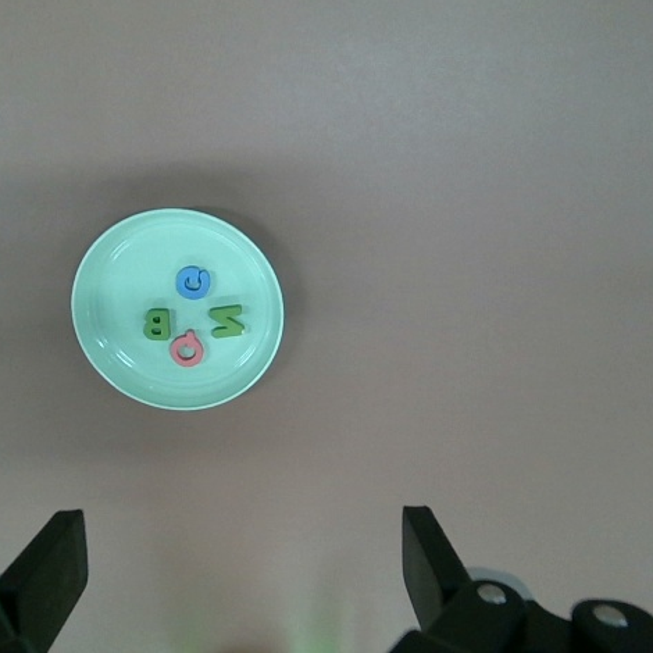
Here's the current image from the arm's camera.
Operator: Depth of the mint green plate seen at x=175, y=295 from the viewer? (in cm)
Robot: 52.1 cm.
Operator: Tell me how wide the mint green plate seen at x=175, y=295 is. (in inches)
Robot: 7.7 in.
